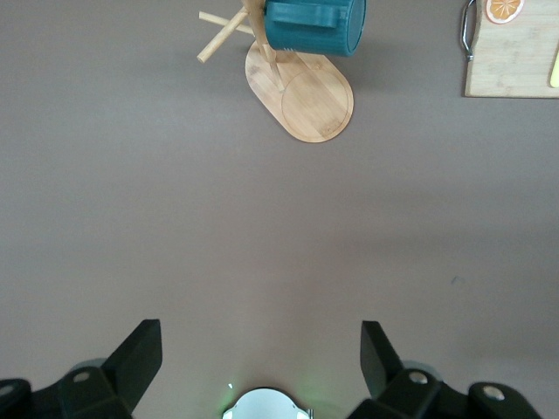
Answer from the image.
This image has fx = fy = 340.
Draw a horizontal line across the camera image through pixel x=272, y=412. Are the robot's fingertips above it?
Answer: yes
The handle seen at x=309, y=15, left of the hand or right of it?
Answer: right
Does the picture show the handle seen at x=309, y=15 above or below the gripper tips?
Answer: above
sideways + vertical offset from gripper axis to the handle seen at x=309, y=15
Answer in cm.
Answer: right by 3.7 cm, up by 24.4 cm
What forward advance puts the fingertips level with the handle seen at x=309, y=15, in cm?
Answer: 19.3 cm
